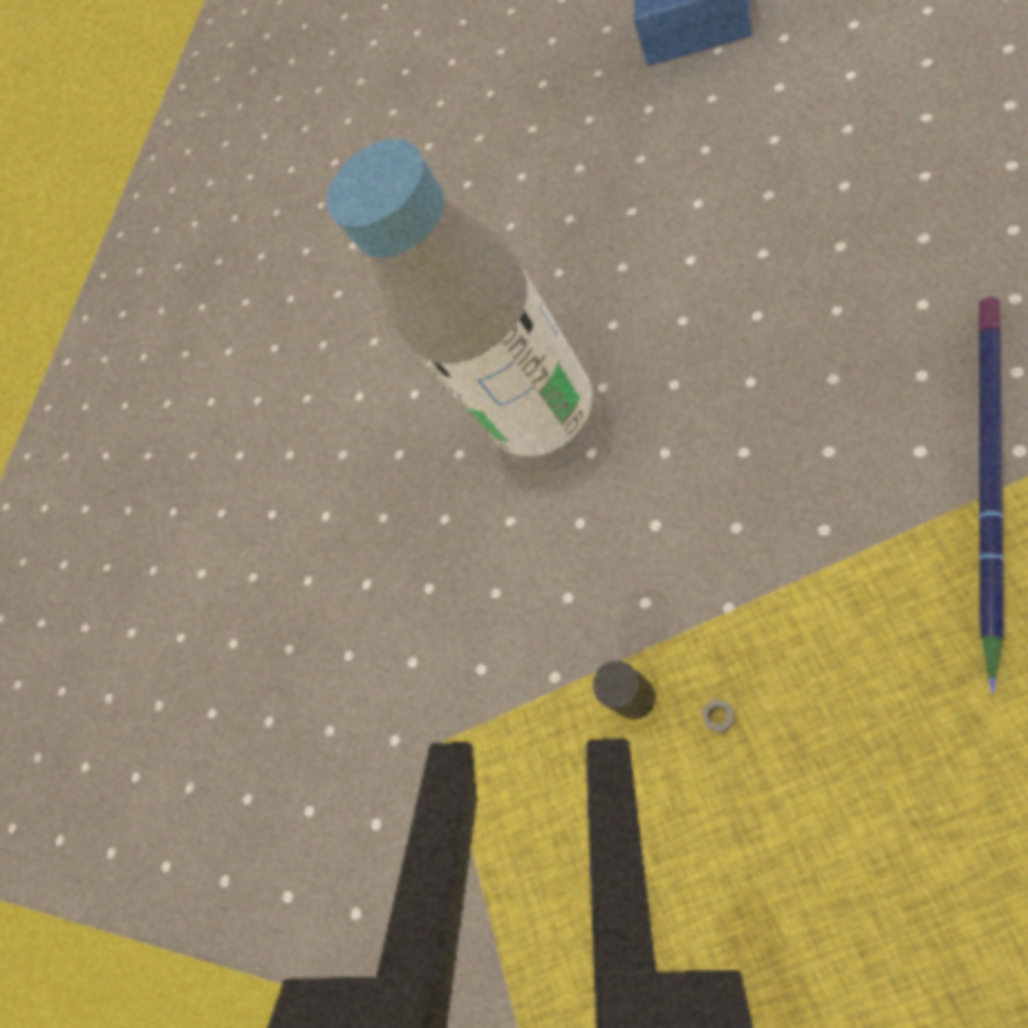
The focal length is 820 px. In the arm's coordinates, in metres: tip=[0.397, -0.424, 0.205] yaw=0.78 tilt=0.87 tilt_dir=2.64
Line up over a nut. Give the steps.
Nut: pixel (722, 726)
Going straight down, the gripper lands at: (655, 804)
Error right in the picture ≈ 0.026 m
Error up in the picture ≈ 0.022 m
Picture right, in the arm's axes = (cos(yaw), sin(yaw)) = (cos(0.78), sin(0.78)) = (0.711, 0.703)
Picture up, in the arm's axes = (-sin(yaw), cos(yaw)) = (-0.703, 0.711)
Move = error right * picture right + error up * picture up = 0.026 * (0.711, 0.703) + 0.022 * (-0.703, 0.711) = (0.003, 0.034) m
New position = tip + move = (0.397, -0.424) + (0.003, 0.034) = (0.400, -0.390) m
Length of the move = sqrt(0.003^2 + 0.034^2) = 0.034 m
Lined up already (within 0.02 m)? 0.034 >= 0.02, so no
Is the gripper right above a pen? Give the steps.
Pen: pixel (991, 489)
Going straight down, the gripper lands at: (655, 804)
Error right in the picture ≈ 0.120 m
Error up in the picture ≈ 0.090 m
Picture right, in the arm's axes = (cos(yaw), sin(yaw)) = (cos(0.78), sin(0.78)) = (0.711, 0.703)
Picture up, in the arm's axes = (-sin(yaw), cos(yaw)) = (-0.703, 0.711)
Move = error right * picture right + error up * picture up = 0.120 * (0.711, 0.703) + 0.090 * (-0.703, 0.711) = (0.022, 0.148) m
New position = tip + move = (0.397, -0.424) + (0.022, 0.148) = (0.419, -0.276) m
Length of the move = sqrt(0.022^2 + 0.148^2) = 0.150 m
Lined up (within 0.02 m)? 0.150 >= 0.02, so no
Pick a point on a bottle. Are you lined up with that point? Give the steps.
Bottle: pixel (466, 307)
Going straight down, the gripper lands at: (655, 804)
Error right in the picture ≈ -0.023 m
Error up in the picture ≈ 0.136 m
Picture right, in the arm's axes = (cos(yaw), sin(yaw)) = (cos(0.78), sin(0.78)) = (0.711, 0.703)
Picture up, in the arm's axes = (-sin(yaw), cos(yaw)) = (-0.703, 0.711)
Move = error right * picture right + error up * picture up = -0.023 * (0.711, 0.703) + 0.136 * (-0.703, 0.711) = (-0.112, 0.081) m
New position = tip + move = (0.397, -0.424) + (-0.112, 0.081) = (0.285, -0.343) m
Length of the move = sqrt((-0.112)^2 + 0.081^2) = 0.138 m
Lined up (within 0.02 m)? 0.138 >= 0.02, so no
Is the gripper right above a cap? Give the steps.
Cap: pixel (623, 690)
Going straight down, the gripper lands at: (655, 804)
Error right in the picture ≈ -0.002 m
Error up in the picture ≈ 0.033 m
Picture right, in the arm's axes = (cos(yaw), sin(yaw)) = (cos(0.78), sin(0.78)) = (0.711, 0.703)
Picture up, in the arm's axes = (-sin(yaw), cos(yaw)) = (-0.703, 0.711)
Move = error right * picture right + error up * picture up = -0.002 * (0.711, 0.703) + 0.033 * (-0.703, 0.711) = (-0.025, 0.022) m
New position = tip + move = (0.397, -0.424) + (-0.025, 0.022) = (0.372, -0.402) m
Length of the move = sqrt((-0.025)^2 + 0.022^2) = 0.033 m
Lined up (within 0.02 m)? 0.033 >= 0.02, so no
